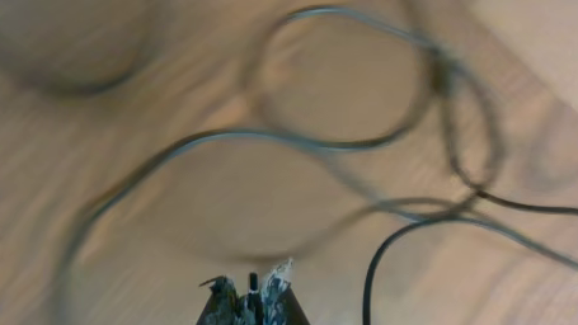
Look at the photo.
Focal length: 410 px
estimated depth of point (46, 281) (centimeters) = 25.0
point (13, 9) observed depth (centimeters) = 28.4
point (253, 271) z distance from camera (centimeters) = 28.9
depth at point (205, 19) (centimeters) = 32.4
point (405, 178)-point (9, 78) closer to camera = point (9, 78)
point (52, 119) depth value (centimeters) = 27.4
